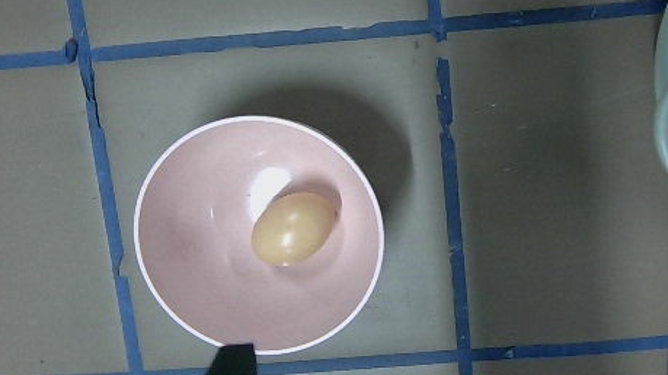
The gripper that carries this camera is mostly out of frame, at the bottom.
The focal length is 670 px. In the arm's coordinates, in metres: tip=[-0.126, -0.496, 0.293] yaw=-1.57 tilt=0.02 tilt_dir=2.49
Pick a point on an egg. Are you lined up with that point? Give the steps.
Egg: pixel (293, 227)
Where the gripper would land: (432, 143)
Gap right in the image ~ -0.091 m
Gap up in the image ~ -0.047 m
Image right, in the arm's axes = (cos(yaw), sin(yaw)) = (cos(-1.57), sin(-1.57)) = (0.001, -1.000)
Image up, in the arm's axes = (-sin(yaw), cos(yaw)) = (1.000, 0.001)
Move = gap right * image right + gap up * image up = -0.091 * (0.001, -1.000) + (-0.047) * (1.000, 0.001) = (-0.047, 0.091) m
Target = tip + move = (-0.126, -0.496) + (-0.047, 0.091) = (-0.173, -0.405) m
Distance to move = sqrt((-0.047)**2 + 0.091**2) = 0.102 m
Lined up (within 0.02 m)? 0.102 >= 0.02, so no
